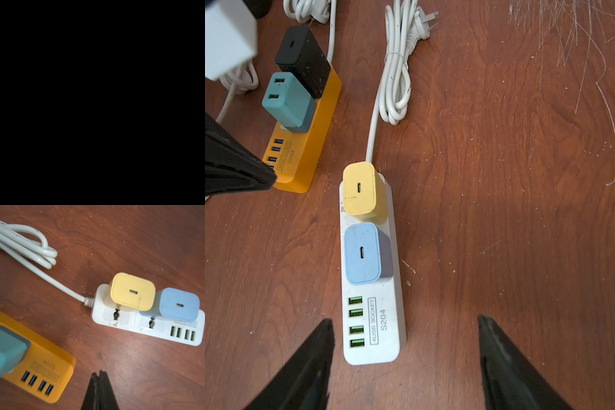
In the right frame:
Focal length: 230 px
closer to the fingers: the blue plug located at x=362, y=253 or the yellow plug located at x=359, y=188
the blue plug
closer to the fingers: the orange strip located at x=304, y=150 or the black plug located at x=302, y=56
the orange strip
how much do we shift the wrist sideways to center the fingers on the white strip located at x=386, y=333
22 millimeters to the left
